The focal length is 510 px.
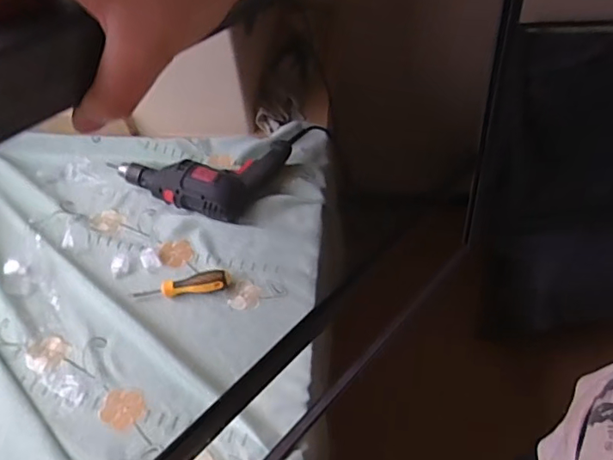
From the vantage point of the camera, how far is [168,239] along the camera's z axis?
0.902 metres

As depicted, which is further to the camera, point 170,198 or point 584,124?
point 584,124

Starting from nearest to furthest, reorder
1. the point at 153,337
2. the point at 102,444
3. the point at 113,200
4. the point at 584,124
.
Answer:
1. the point at 102,444
2. the point at 153,337
3. the point at 113,200
4. the point at 584,124

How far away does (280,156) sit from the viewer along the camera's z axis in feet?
3.095

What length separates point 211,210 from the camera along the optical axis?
0.889 meters

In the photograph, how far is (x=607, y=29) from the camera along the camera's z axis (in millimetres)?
1416

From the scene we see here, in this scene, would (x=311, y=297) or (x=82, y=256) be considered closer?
(x=311, y=297)

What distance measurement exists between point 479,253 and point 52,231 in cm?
114.7

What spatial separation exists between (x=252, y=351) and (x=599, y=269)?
122.4 centimetres

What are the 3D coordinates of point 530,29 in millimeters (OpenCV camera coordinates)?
(644, -576, 1423)

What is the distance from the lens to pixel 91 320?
0.808m

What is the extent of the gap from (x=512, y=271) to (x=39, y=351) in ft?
4.184

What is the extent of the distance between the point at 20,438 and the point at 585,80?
1511 millimetres

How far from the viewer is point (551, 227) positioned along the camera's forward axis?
1.487 meters

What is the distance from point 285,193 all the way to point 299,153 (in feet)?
0.375

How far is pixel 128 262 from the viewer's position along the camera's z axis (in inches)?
34.43

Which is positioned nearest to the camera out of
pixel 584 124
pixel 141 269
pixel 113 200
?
pixel 141 269

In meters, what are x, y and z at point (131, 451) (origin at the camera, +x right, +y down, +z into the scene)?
(-0.226, 0.289, 0.668)

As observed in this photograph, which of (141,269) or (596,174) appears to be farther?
(596,174)

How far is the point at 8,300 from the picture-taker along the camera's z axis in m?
0.830

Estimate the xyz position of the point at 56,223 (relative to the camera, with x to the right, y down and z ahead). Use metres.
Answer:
(-0.436, -0.010, 0.922)

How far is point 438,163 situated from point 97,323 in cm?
110.3

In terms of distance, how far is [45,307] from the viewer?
2.727 ft
